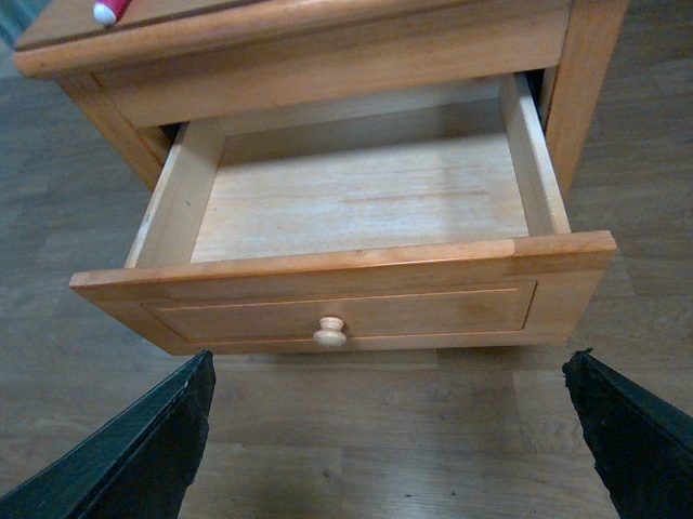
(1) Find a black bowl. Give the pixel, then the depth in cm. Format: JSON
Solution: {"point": null, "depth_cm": null}
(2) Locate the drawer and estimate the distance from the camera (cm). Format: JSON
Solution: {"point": [357, 211], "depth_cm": 43}
